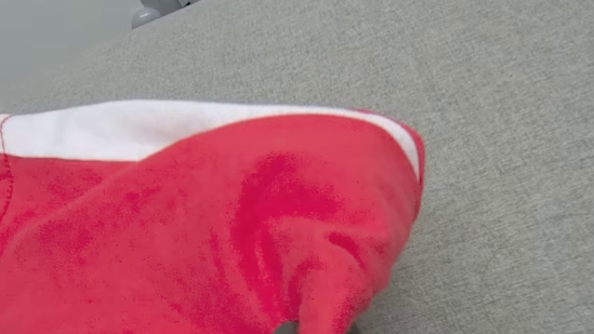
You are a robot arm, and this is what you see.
the folded garment at pixel (105,311) or pixel (448,271) in front ... the folded garment at pixel (105,311)
pixel (485,167) ↔ the folded garment at pixel (105,311) distance ... 138mm
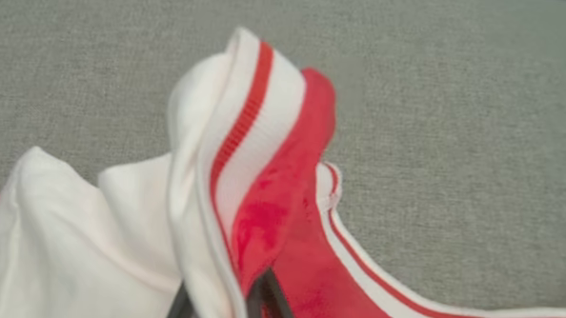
pixel (352,4) or pixel (501,254) in front ... pixel (501,254)
pixel (498,134) ↔ pixel (414,137) distance ... 38mm
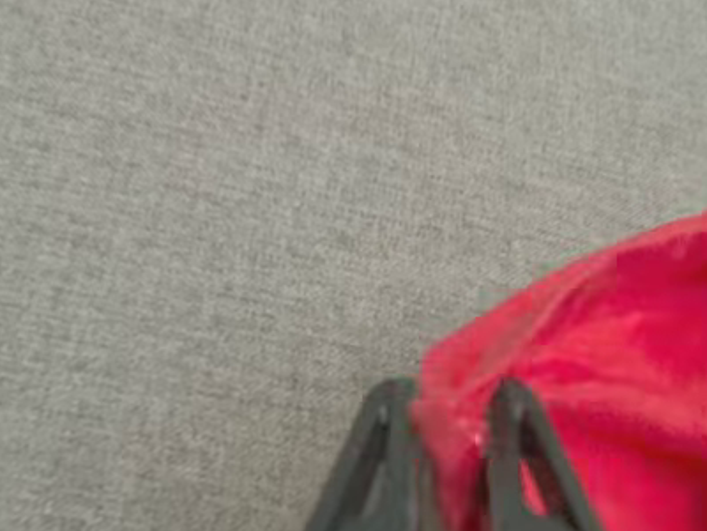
pixel (465,204) or pixel (610,461) in front ... pixel (610,461)
pixel (235,117) ↔ pixel (594,140) distance ... 77mm
